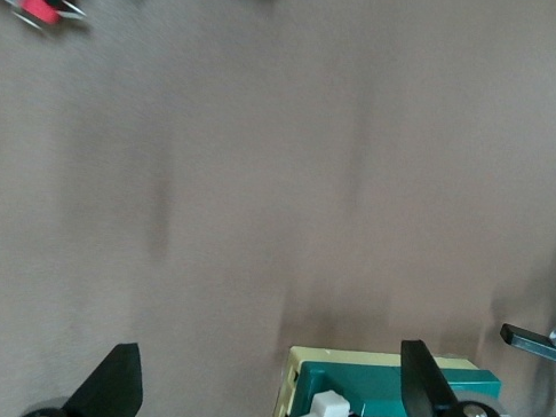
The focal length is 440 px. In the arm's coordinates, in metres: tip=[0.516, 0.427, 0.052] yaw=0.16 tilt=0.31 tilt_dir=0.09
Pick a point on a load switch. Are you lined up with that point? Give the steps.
Load switch: pixel (388, 411)
Spot straight below the gripper: (244, 301)
Gap right in the image ~ 0.053 m
Gap up in the image ~ -0.040 m
Image right, in the arm's axes = (cos(yaw), sin(yaw)) = (cos(0.16), sin(0.16)) = (0.987, 0.159)
Image up, in the arm's axes = (-sin(yaw), cos(yaw)) = (-0.159, 0.987)
Move = gap right * image right + gap up * image up = 0.053 * (0.987, 0.159) + (-0.040) * (-0.159, 0.987) = (0.059, -0.031) m
Target = tip + move = (0.516, 0.427) + (0.059, -0.031) = (0.575, 0.396) m
Length of the move = sqrt(0.059**2 + (-0.031)**2) = 0.067 m
Lined up (within 0.02 m)? 0.067 >= 0.02, so no
